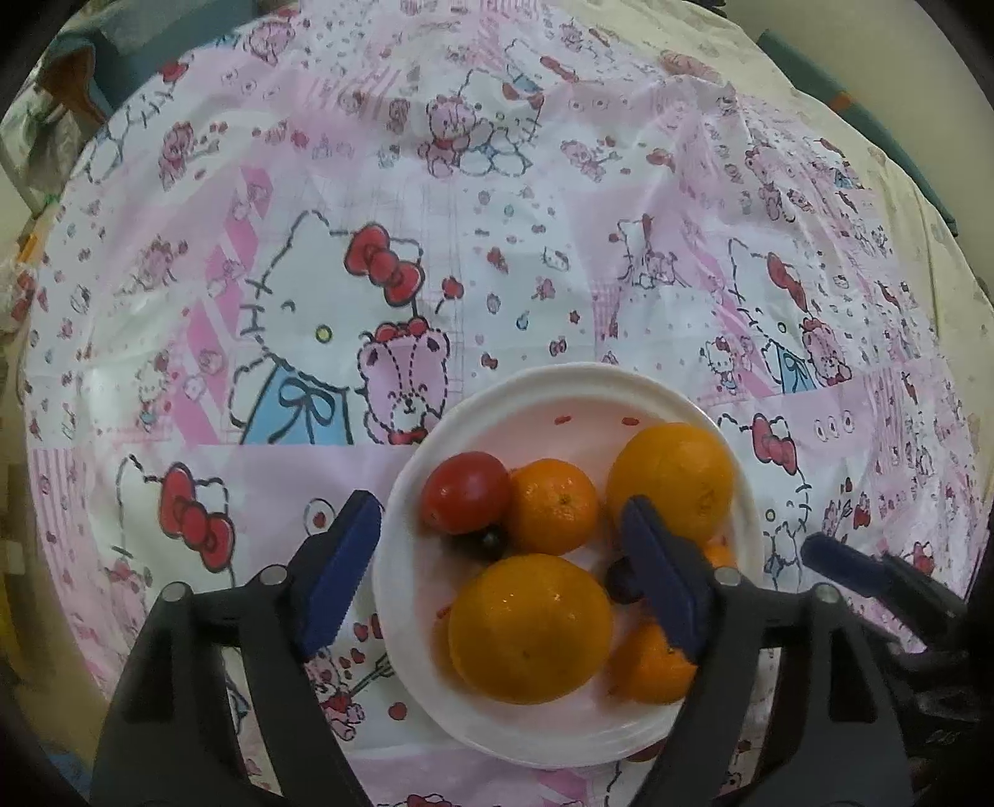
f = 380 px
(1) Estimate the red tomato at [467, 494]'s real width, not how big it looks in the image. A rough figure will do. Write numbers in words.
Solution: four centimetres
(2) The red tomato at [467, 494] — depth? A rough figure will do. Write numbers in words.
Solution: fourteen centimetres
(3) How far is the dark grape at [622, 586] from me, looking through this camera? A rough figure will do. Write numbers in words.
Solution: sixteen centimetres
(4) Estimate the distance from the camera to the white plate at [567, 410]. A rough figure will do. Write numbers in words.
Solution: nineteen centimetres
